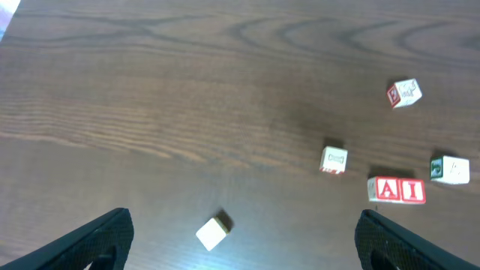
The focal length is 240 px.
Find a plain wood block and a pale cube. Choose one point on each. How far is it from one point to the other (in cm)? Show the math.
Plain wood block: pixel (334, 154), depth ≈ 33.9 cm
Pale cube: pixel (448, 167), depth ≈ 31.7 cm
Offset across the image ≈ 14.4 cm
Depth offset = 33.9 - 31.7 = 2.2 cm
Total distance = sqrt(offset across the image^2 + depth offset^2) = sqrt(14.4^2 + 2.2^2) = 14.6 cm
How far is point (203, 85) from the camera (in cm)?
43.1
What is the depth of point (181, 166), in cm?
39.4
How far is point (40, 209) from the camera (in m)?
0.40
